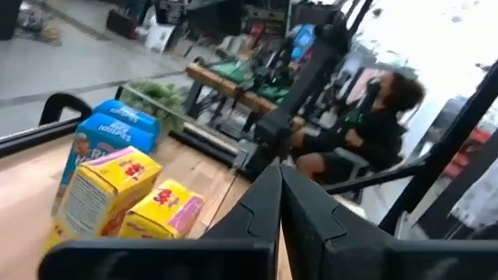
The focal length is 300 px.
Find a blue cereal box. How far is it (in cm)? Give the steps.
Location: (111, 107)
Edges: (100, 104), (159, 126)
Size in the image = √((159 - 100)² + (126 - 104)²) = 63 px
Physical size ≈ 7.4 cm
Distance = focal length · physical size / size in the image = 300 · 7.4 / 63 = 35.2 cm
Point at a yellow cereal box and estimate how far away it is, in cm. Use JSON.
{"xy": [113, 179], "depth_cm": 25.5}
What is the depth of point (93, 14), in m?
5.137
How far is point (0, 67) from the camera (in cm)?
252.1
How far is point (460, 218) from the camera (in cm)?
294.4
